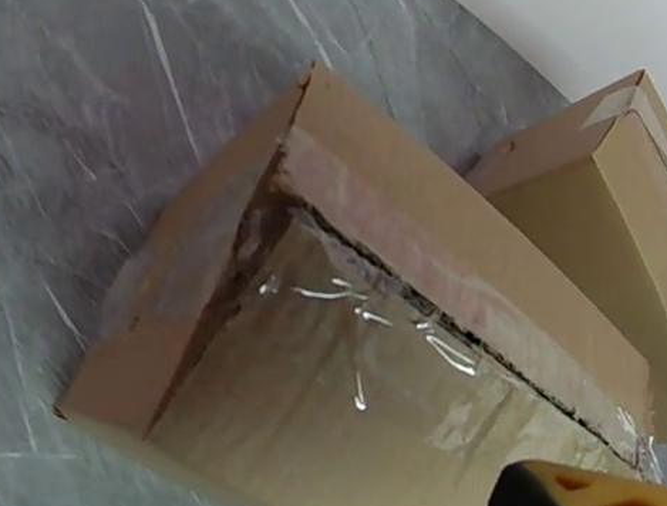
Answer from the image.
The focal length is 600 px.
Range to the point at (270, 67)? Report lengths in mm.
393 mm.
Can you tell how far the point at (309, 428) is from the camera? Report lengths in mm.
156 mm.
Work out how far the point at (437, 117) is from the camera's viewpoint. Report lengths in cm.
47.7 cm.
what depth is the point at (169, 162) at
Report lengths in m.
0.335 m.
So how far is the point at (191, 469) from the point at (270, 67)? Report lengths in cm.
30.8 cm.
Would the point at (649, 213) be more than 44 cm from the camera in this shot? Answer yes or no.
No.
